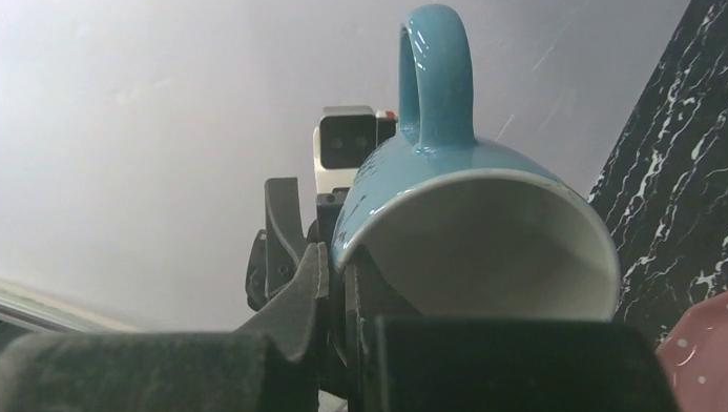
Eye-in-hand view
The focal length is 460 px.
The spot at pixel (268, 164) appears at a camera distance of 0.719 meters.
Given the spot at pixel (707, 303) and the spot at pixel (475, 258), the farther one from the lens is the spot at pixel (707, 303).
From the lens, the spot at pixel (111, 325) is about 0.758 meters away.
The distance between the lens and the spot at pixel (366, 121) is 0.320 meters.
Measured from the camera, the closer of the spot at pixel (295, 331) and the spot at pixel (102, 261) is the spot at pixel (295, 331).
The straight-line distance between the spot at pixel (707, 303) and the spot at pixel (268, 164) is 0.568 meters.
